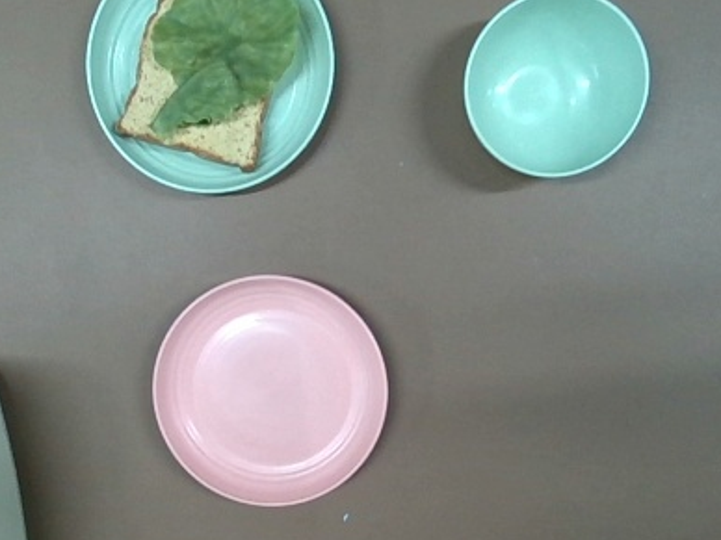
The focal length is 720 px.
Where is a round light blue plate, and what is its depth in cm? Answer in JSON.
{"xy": [298, 108], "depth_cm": 58.5}
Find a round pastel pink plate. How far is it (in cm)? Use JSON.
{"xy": [270, 381], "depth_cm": 62.7}
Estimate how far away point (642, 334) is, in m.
0.608
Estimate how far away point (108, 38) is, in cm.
58.2
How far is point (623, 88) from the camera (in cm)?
54.3
